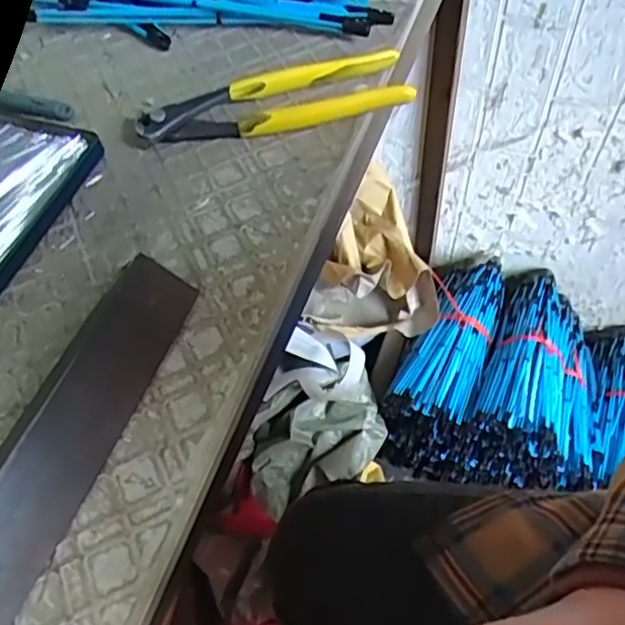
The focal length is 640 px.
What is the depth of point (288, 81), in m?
0.38
